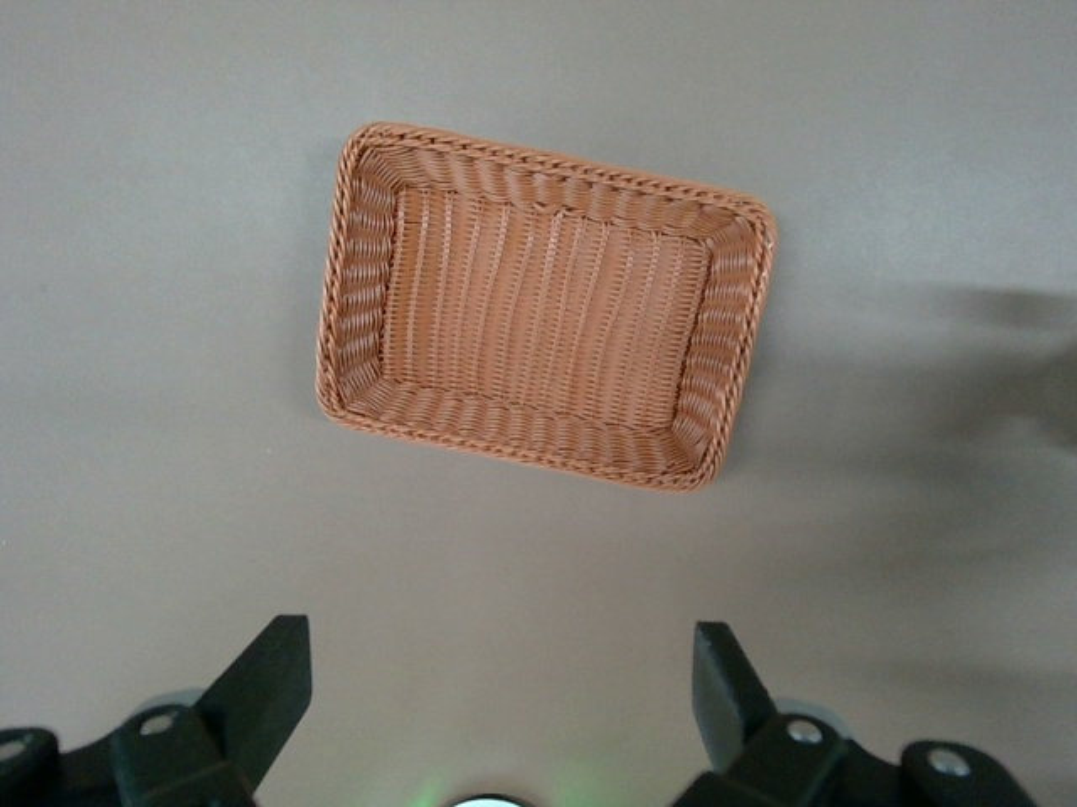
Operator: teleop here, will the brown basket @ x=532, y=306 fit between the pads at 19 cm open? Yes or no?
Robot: No.
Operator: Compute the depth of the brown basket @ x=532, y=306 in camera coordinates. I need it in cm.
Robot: Depth: 57.7 cm.
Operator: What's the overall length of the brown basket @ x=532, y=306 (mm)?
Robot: 342 mm end to end.
